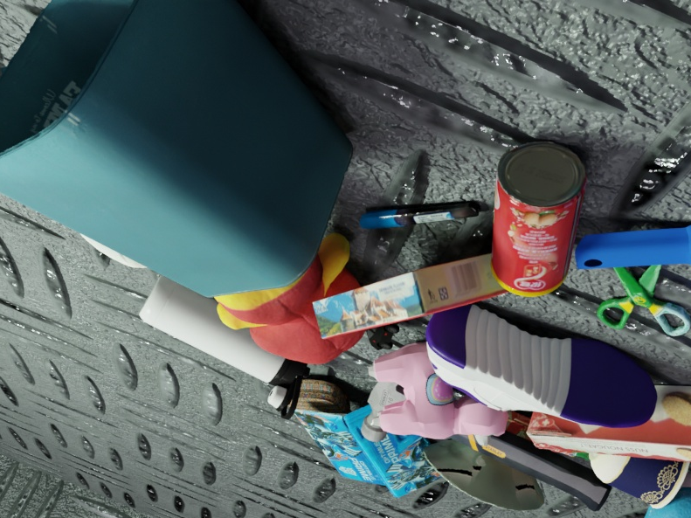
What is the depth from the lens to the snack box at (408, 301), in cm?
73.5
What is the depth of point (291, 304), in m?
0.76
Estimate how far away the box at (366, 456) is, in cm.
117.8
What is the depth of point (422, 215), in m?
0.72
